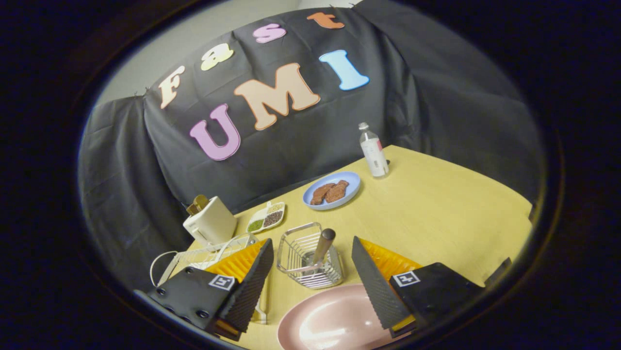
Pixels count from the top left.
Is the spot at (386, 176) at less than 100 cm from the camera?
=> yes
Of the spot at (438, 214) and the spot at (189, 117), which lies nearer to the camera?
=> the spot at (438, 214)
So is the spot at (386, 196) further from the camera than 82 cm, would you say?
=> no
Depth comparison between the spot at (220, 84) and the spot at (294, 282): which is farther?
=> the spot at (220, 84)
